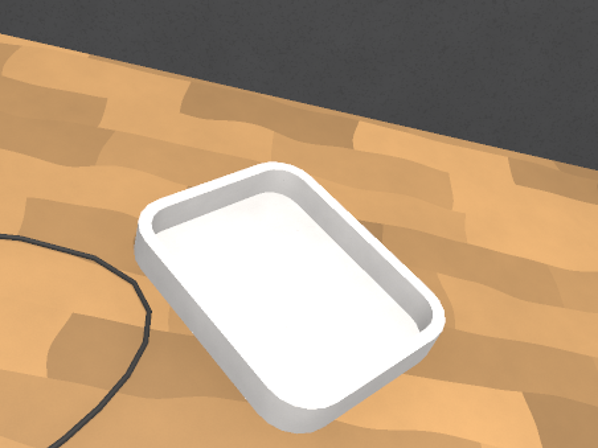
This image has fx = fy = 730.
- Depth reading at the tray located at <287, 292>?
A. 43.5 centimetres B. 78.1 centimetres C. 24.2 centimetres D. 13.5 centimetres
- A
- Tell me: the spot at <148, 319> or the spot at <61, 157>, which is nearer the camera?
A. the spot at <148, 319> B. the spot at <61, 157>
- A
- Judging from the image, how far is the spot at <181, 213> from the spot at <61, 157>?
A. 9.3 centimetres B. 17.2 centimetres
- A
